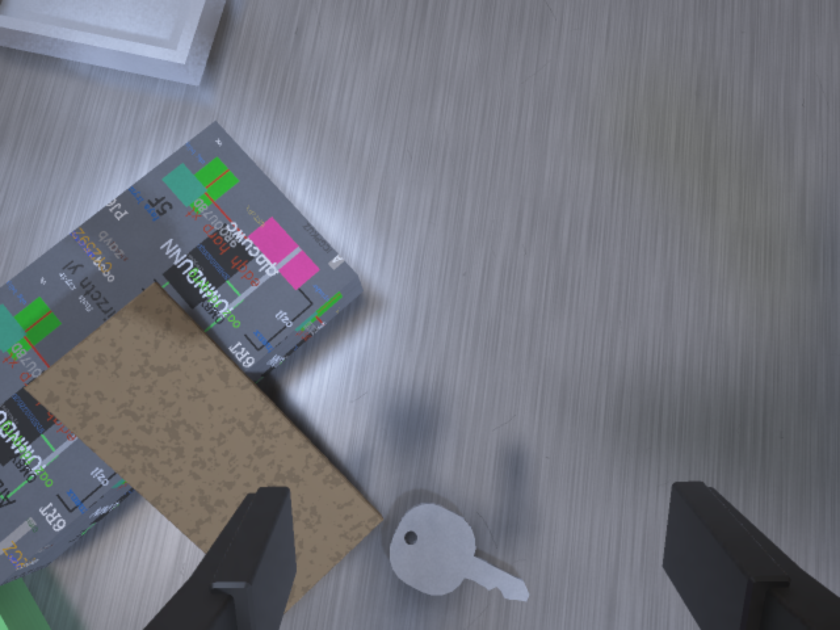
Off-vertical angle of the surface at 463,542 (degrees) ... 90°
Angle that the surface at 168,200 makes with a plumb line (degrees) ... 90°
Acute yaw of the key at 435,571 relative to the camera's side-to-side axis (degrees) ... 26°
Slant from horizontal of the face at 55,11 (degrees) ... 0°
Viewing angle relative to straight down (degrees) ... 11°
